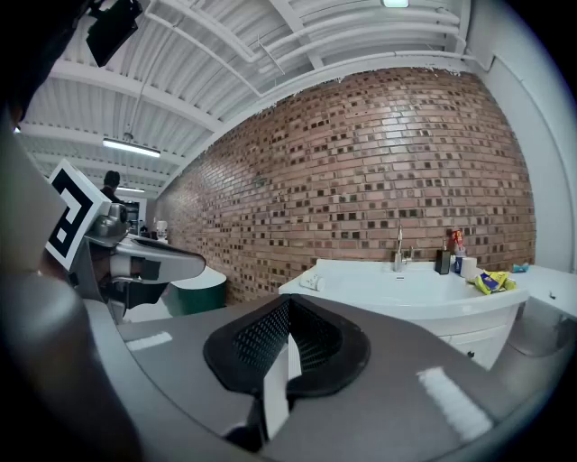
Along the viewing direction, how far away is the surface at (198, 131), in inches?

76.8 in.

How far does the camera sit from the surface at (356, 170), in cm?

82.2 cm.

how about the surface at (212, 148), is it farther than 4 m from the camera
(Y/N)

N.

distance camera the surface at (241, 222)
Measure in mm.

1340 mm.

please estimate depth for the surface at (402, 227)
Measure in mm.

678 mm.

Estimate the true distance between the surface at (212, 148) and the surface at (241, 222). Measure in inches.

58.5 in.

